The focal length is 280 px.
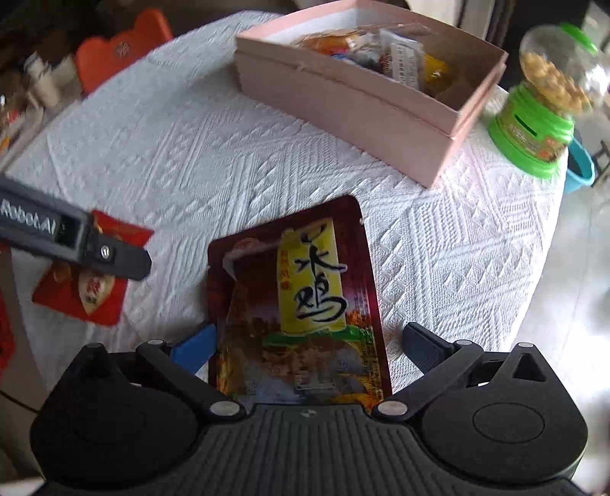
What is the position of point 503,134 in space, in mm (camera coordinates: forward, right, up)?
(202, 182, 114)

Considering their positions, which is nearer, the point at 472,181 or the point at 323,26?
the point at 472,181

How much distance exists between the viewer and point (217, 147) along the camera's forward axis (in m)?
0.217

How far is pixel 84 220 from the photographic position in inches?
3.17

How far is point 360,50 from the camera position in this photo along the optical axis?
0.218 m

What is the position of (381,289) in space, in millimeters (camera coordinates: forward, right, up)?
(162, 43, -19)

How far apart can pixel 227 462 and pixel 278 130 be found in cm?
23.0

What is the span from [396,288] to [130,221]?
19.9 centimetres

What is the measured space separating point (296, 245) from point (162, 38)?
2.685ft

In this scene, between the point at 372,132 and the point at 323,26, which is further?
the point at 323,26

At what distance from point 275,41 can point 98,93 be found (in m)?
0.315

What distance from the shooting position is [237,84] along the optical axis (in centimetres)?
25.8

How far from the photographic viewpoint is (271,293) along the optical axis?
0.467 feet

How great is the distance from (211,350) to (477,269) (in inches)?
6.50

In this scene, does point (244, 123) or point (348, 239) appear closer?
point (348, 239)

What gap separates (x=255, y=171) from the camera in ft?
0.664

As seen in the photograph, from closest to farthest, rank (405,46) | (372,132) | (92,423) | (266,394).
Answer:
(92,423) → (266,394) → (372,132) → (405,46)

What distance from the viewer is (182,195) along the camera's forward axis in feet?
0.647

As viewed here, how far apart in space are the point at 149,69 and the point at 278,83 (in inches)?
10.87

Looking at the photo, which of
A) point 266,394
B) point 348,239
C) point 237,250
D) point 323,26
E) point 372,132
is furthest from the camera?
point 323,26

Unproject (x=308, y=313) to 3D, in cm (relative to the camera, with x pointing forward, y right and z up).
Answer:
(13.4, 0.0, -2.7)

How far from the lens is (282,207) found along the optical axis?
187mm

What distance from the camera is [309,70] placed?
173mm
